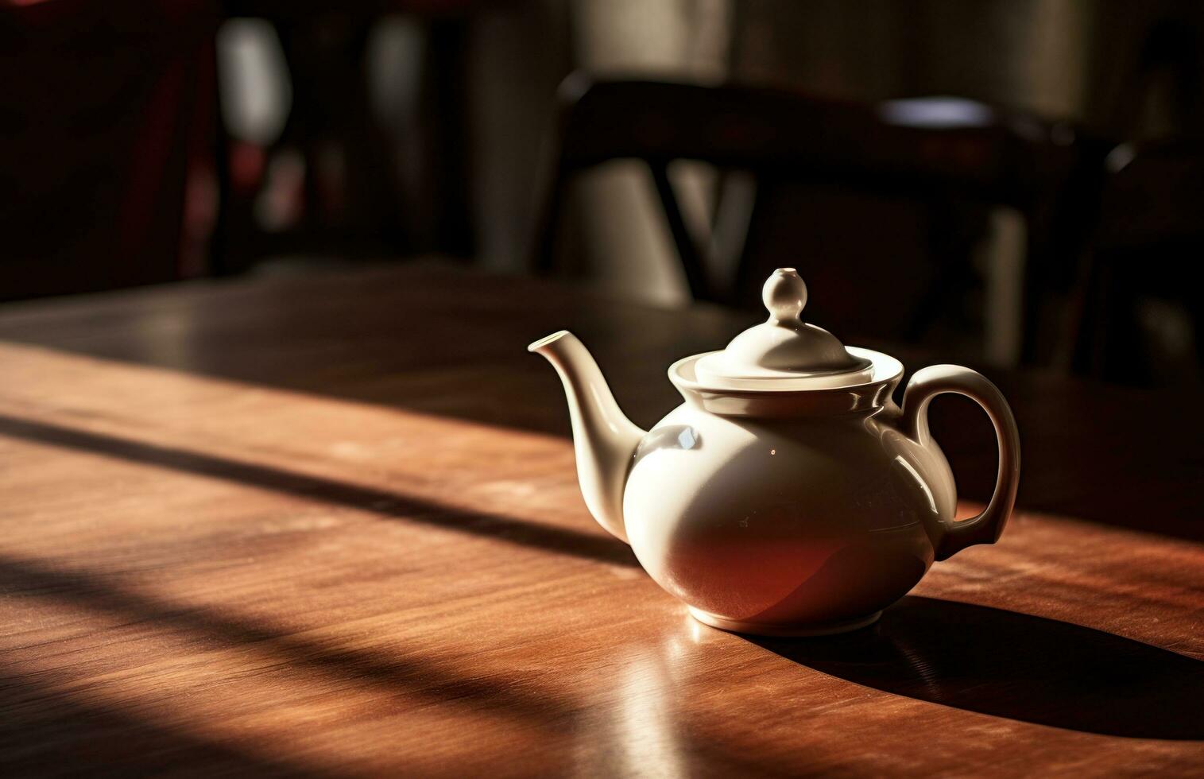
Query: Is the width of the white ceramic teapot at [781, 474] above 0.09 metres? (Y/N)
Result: Y
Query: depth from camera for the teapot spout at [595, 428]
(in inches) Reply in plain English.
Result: In camera coordinates, the teapot spout at [595, 428] has a depth of 42.6 inches.
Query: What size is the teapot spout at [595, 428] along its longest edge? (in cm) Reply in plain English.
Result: Along its longest axis, the teapot spout at [595, 428] measures 10.3 centimetres.
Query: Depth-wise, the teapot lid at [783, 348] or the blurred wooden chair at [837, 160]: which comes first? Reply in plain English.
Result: Out of the teapot lid at [783, 348] and the blurred wooden chair at [837, 160], closest to the camera is the teapot lid.
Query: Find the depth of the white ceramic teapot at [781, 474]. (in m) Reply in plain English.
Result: The white ceramic teapot at [781, 474] is at a depth of 1.019 metres.
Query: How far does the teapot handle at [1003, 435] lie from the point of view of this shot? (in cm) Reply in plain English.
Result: The teapot handle at [1003, 435] is at a depth of 103.6 centimetres.
